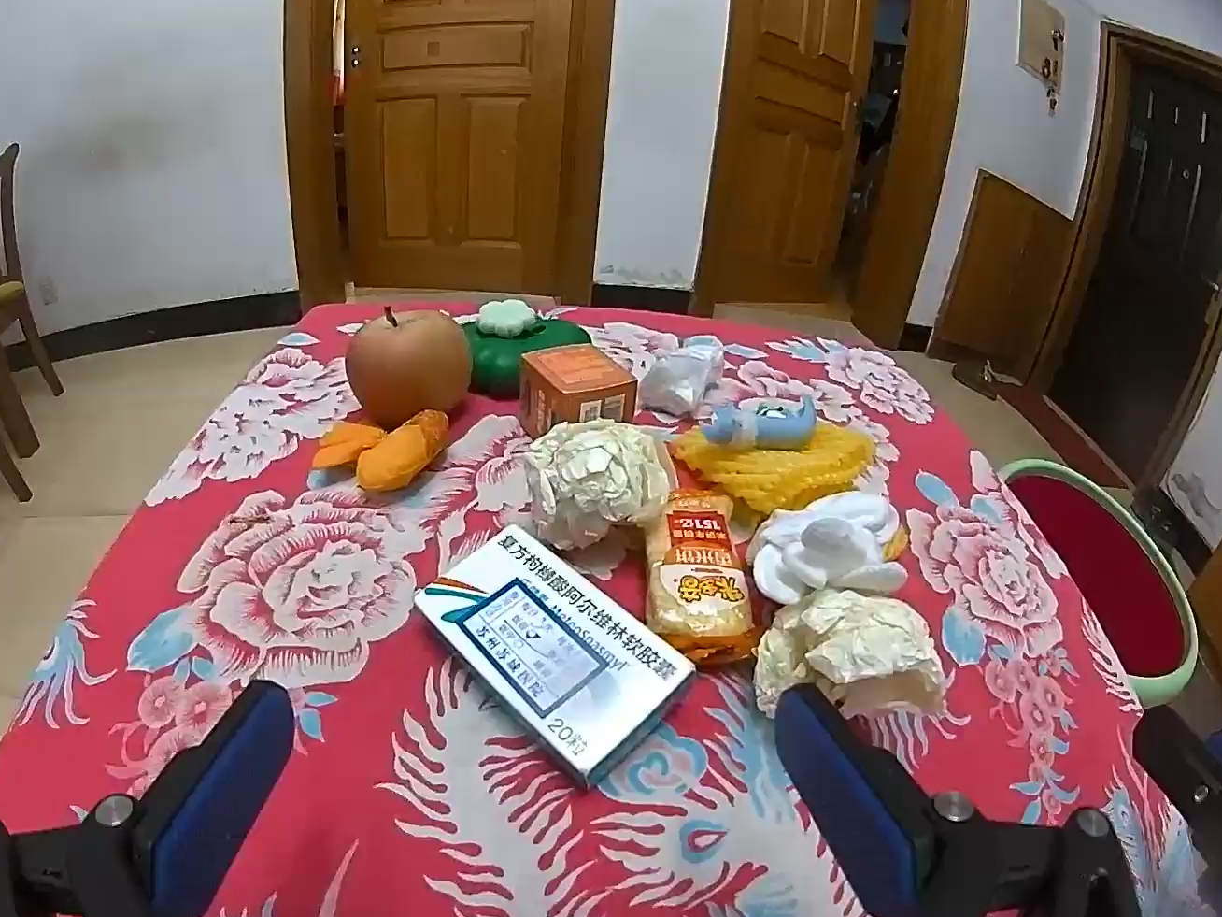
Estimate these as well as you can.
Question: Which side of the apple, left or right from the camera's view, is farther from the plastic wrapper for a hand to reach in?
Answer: Left

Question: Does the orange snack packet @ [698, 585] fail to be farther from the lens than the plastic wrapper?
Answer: Yes

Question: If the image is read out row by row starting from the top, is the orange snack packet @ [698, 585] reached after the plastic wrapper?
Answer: Yes

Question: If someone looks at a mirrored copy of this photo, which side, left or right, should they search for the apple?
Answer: Right

